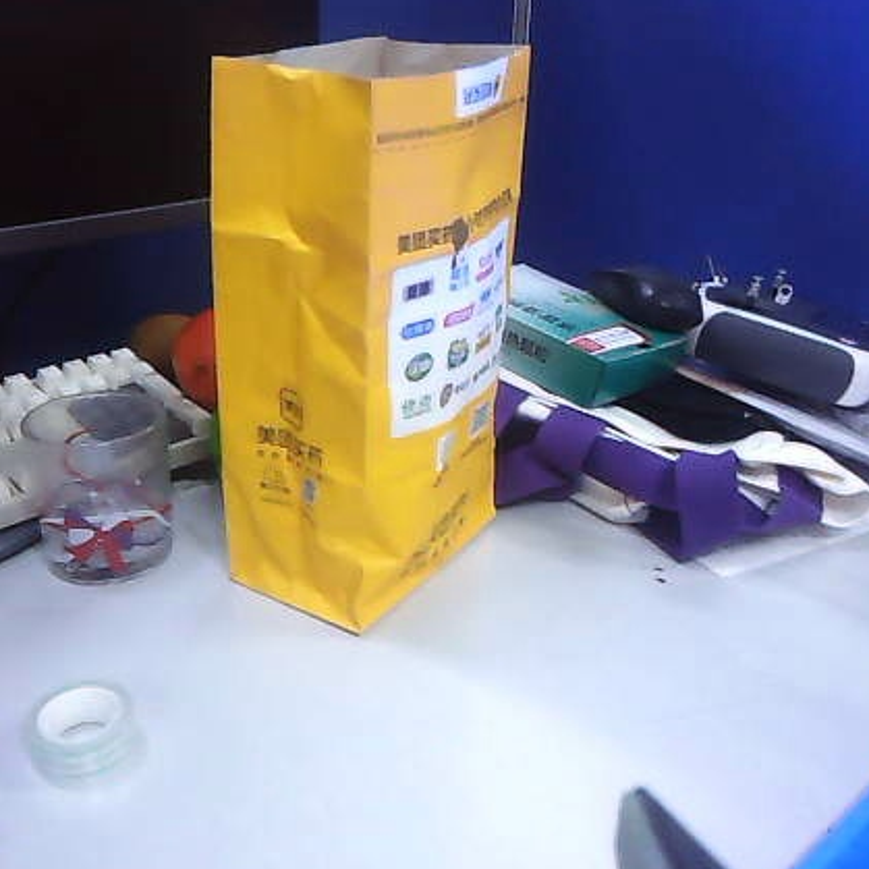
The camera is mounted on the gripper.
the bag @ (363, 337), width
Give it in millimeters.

148

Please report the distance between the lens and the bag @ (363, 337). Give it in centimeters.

42

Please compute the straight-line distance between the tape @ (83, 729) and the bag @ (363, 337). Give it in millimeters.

218

